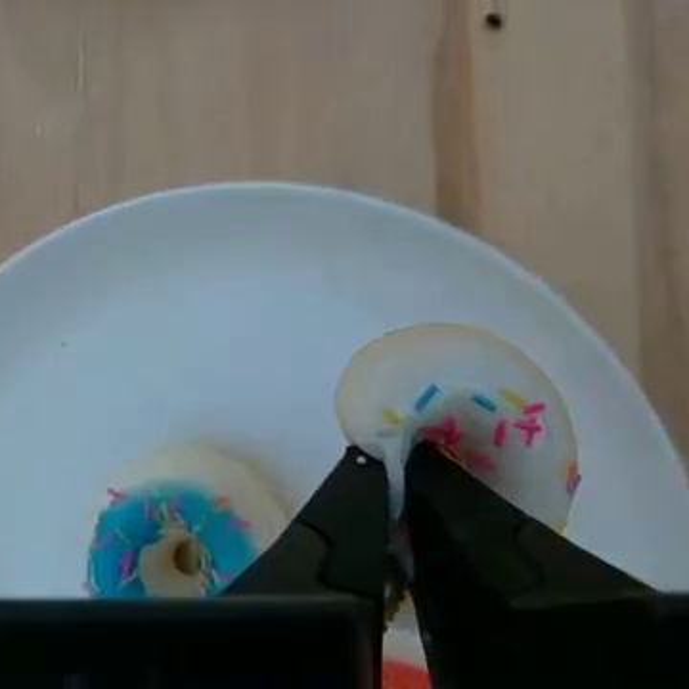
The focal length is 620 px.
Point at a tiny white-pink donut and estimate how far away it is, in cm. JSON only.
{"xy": [462, 425], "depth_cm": 9.8}
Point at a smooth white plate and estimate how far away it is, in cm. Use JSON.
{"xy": [92, 364], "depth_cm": 14.2}
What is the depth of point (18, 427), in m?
0.141
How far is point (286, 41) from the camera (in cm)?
15.7
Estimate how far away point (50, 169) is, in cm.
16.1
